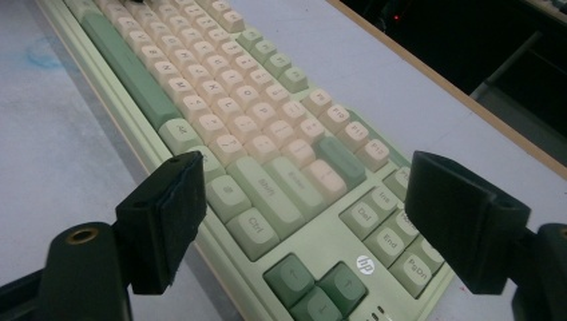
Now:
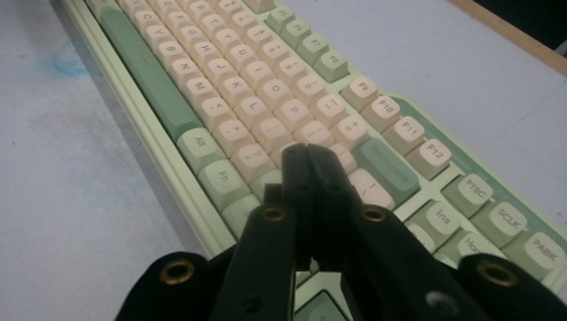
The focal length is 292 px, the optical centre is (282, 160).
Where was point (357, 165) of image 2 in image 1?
[316, 156]
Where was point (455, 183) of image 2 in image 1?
[392, 175]
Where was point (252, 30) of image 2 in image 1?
[226, 44]
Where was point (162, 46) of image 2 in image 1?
[144, 49]
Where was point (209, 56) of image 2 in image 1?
[188, 62]
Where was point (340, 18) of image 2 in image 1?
[298, 47]
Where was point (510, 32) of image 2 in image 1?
[431, 74]
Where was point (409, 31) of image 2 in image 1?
[355, 63]
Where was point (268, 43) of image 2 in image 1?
[239, 57]
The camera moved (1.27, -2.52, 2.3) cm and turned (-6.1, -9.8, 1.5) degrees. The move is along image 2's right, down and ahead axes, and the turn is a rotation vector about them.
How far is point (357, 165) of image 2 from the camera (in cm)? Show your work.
Match in image 1: (316, 156)
Lens distortion: small
With the camera's turn undone = (316, 156) rotated by (6.1, 9.8, -1.5) degrees = (368, 122)
Parallax in y = 122 - 165 = -43 px
Pixels from centre = 122 - 160 = -38 px
Depth = (focal length * move down - pixels from centre * move ahead) / parallax = (292 * (-2.52) - (-38) * 2.3) / (-43) = (-735.84 - (-87.4)) / (-43) = -648.44 / (-43) = 15.1 cm
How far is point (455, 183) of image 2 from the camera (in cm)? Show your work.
Match in image 1: (392, 175)
Lens distortion: small
With the camera's turn undone = (392, 175) rotated by (6.1, 9.8, -1.5) degrees = (454, 140)
Parallax in y = 140 - 183 = -43 px
Pixels from centre = 140 - 160 = -20 px
Depth = (focal length * move down - pixels from centre * move ahead) / parallax = (292 * (-2.52) - (-20) * 2.3) / (-43) = (-735.84 - (-46)) / (-43) = -689.84 / (-43) = 16.0 cm
